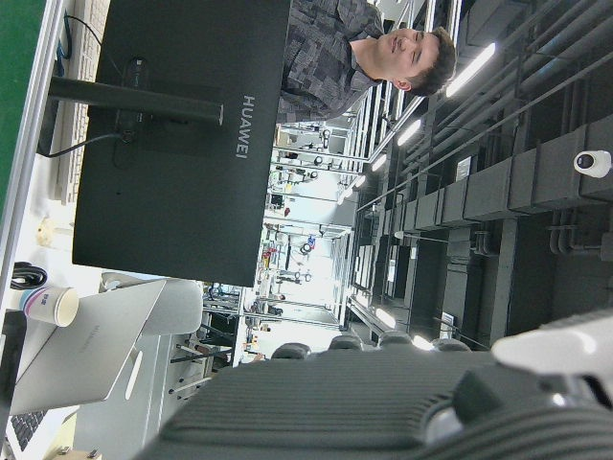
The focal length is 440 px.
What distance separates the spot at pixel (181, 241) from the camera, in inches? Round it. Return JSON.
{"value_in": 29}
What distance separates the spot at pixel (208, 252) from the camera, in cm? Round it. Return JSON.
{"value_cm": 74}
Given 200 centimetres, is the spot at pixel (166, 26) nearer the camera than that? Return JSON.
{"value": true}
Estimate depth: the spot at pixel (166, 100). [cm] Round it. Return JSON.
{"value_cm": 68}
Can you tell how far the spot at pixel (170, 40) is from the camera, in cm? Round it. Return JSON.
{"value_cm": 74}
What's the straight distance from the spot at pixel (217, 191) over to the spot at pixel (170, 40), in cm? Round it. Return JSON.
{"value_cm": 26}
